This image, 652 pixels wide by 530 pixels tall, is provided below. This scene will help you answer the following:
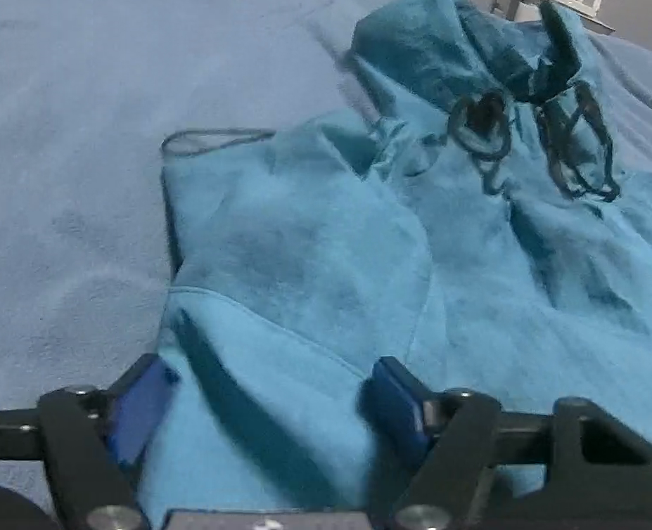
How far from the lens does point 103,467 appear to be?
7.2 centimetres

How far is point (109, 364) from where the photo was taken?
0.192 m

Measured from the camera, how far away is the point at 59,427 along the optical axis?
83mm

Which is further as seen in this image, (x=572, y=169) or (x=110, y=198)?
(x=572, y=169)

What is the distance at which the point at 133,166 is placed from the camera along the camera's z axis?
28.6 cm

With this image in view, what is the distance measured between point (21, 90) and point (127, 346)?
0.802ft

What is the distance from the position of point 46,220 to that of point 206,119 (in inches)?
5.77

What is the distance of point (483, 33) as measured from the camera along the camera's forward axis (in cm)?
43.5

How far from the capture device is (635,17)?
5.349ft

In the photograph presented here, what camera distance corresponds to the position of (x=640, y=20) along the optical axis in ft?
5.361

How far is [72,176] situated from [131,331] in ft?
0.376

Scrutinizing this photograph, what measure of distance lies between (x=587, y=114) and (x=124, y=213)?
1.300 ft

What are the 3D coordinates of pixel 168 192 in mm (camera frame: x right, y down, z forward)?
(-83, -39, 271)

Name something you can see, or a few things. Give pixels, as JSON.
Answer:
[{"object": "teal fleece hoodie", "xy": [501, 279]}]

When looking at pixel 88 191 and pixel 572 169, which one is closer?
pixel 88 191

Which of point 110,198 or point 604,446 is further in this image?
point 110,198

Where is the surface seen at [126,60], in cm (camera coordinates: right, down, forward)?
(-16.4, -17.2, 39.8)

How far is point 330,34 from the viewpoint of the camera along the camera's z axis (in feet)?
1.843
